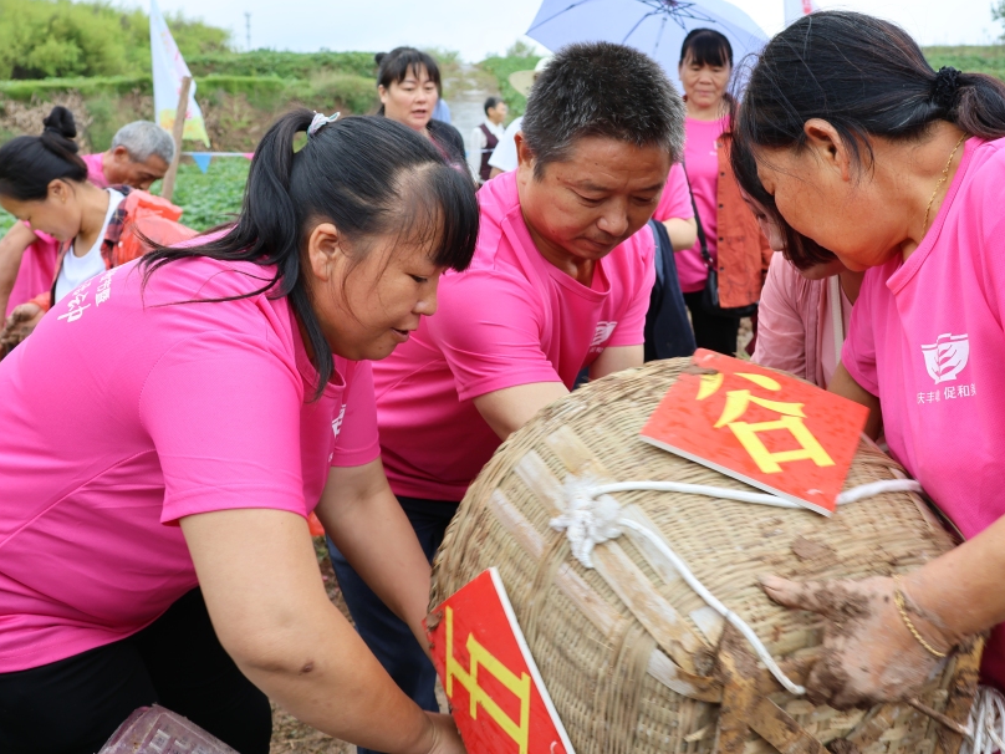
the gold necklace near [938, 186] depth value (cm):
131.9
